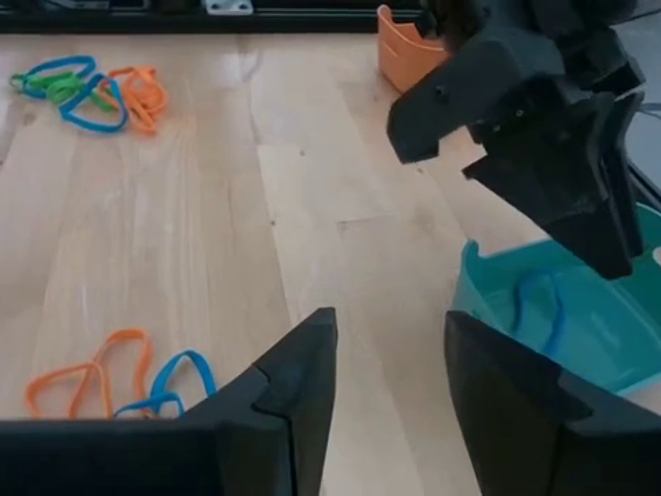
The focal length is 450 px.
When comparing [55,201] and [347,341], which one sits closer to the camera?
[347,341]

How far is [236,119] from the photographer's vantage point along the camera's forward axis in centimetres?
40.3

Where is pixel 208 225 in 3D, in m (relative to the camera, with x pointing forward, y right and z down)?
(0.318, -0.085, -0.016)

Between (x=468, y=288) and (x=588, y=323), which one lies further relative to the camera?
(x=588, y=323)

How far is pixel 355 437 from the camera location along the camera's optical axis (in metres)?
0.230

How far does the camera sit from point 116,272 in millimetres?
286

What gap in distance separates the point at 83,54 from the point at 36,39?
0.191 ft

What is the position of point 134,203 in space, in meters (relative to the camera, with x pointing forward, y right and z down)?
(0.326, -0.141, -0.032)

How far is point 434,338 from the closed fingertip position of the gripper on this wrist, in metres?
0.174

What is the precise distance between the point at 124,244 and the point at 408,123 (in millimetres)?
226

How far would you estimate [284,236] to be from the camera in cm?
31.6

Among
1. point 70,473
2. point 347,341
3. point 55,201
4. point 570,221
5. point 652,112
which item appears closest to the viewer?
point 70,473

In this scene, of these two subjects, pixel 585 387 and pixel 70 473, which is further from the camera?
pixel 585 387

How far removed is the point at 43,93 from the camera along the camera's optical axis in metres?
0.397

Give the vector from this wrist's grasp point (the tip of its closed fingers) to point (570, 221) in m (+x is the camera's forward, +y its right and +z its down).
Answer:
(0.076, 0.087, -0.030)

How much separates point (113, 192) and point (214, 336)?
147 millimetres

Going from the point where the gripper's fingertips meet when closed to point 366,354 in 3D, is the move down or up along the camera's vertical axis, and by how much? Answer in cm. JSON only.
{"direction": "down", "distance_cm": 4.4}

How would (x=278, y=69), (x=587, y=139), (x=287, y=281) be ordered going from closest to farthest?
(x=587, y=139) < (x=287, y=281) < (x=278, y=69)

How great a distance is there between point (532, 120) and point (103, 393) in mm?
240

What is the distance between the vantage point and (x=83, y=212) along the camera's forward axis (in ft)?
1.038

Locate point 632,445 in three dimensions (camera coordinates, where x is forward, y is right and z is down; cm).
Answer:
(4.4, 3.1, 2.1)

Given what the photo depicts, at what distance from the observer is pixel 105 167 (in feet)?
1.143

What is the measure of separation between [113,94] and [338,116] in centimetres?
19.6

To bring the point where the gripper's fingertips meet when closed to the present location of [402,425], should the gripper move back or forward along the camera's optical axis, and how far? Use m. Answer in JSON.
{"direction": "forward", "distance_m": 0.127}

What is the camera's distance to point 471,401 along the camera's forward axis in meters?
0.085

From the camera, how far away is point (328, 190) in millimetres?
350

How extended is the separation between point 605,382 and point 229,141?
1.073ft
